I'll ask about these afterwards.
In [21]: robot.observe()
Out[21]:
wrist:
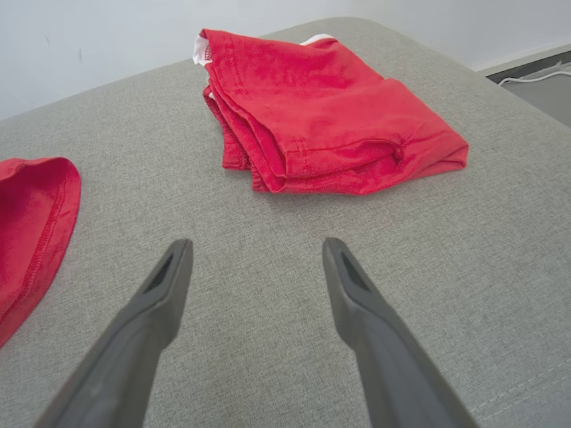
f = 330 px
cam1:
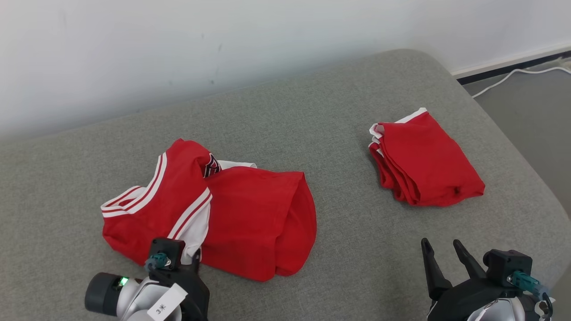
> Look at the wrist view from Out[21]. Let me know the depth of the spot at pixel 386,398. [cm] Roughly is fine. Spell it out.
Six centimetres
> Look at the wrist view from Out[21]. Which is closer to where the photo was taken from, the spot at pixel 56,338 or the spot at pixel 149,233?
The spot at pixel 56,338
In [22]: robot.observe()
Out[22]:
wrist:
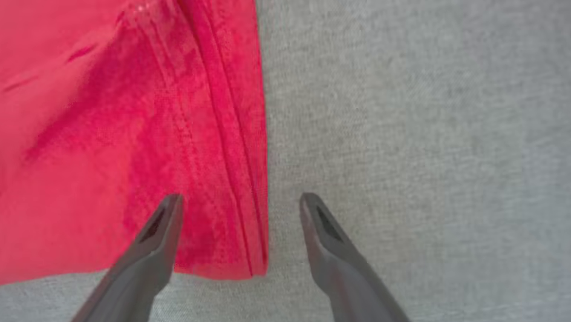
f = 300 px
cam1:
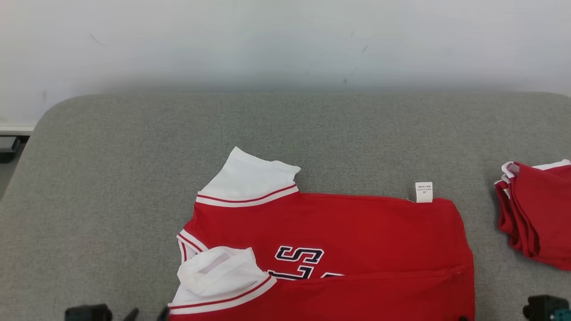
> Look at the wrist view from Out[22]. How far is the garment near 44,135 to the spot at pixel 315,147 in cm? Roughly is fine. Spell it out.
Twelve centimetres
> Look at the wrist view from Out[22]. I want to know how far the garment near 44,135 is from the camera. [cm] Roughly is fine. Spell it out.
Twelve centimetres
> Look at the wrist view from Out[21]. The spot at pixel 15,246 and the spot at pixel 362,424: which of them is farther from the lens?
The spot at pixel 15,246
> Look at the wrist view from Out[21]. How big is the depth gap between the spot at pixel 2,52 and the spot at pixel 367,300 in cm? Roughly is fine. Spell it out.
Thirty-eight centimetres
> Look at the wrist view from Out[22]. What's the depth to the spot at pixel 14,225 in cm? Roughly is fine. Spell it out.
Thirteen centimetres
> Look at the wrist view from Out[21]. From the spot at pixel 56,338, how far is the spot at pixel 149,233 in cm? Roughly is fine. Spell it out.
Eight centimetres
